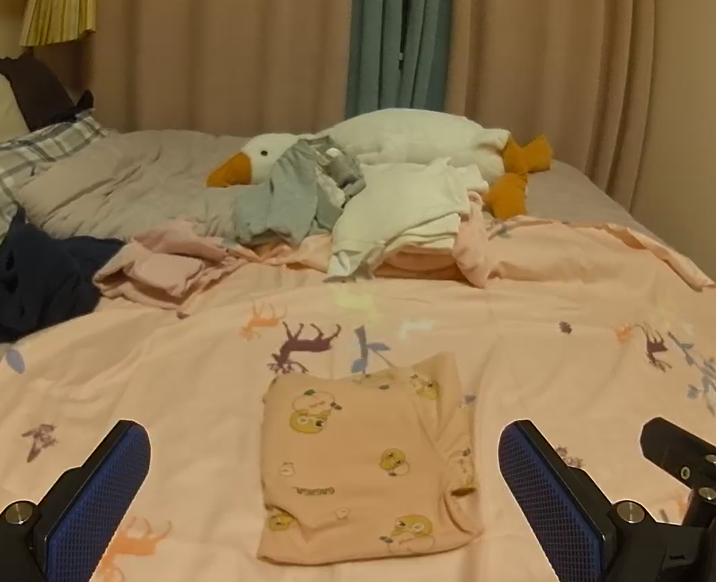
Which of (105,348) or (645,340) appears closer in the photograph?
(105,348)

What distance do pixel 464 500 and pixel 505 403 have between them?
157mm

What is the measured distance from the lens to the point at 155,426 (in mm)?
391

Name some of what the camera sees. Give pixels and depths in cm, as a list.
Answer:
- pink animal-print sheet (567,341): 59.2 cm
- plush goose (418,145): 95.4 cm
- folded peach garment (367,466): 35.0 cm

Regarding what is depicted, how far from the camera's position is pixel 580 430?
429 millimetres

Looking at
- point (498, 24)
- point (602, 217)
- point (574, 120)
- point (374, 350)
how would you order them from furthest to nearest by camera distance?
point (574, 120) → point (498, 24) → point (602, 217) → point (374, 350)

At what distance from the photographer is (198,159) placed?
115.6 cm

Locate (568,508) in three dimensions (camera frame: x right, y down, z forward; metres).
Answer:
(0.045, 0.045, 0.071)

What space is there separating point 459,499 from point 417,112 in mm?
958

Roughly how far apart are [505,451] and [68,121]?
1463mm

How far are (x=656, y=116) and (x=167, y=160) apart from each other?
187.7 centimetres

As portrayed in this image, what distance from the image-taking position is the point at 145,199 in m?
0.82

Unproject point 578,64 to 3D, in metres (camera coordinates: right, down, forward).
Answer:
(0.864, -0.873, 1.277)

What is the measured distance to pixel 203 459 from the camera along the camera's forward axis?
1.203 feet

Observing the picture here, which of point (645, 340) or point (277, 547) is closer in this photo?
point (277, 547)

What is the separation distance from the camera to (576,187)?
3.961ft

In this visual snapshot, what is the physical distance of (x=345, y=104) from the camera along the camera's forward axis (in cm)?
137.8

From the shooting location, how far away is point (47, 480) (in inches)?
11.64
